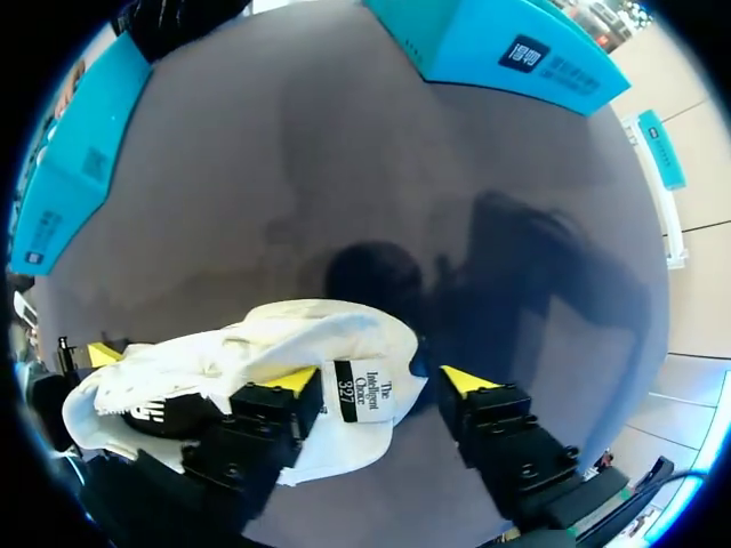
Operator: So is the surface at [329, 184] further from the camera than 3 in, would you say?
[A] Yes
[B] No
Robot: A
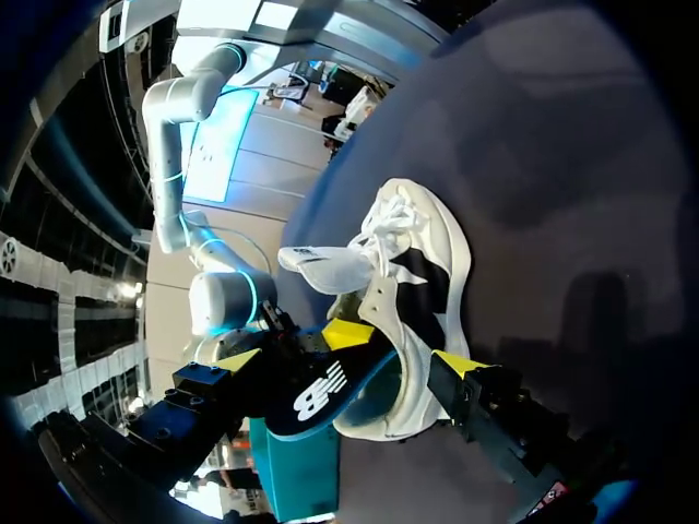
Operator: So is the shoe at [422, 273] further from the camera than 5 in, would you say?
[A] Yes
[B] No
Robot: A
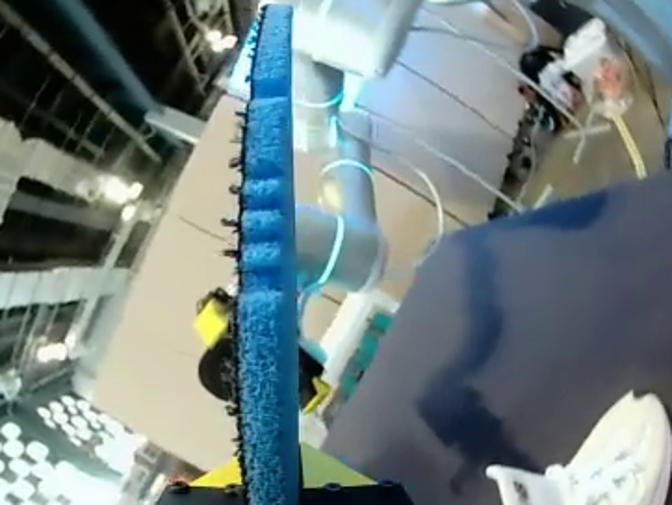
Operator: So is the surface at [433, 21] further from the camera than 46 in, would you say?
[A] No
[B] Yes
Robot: B
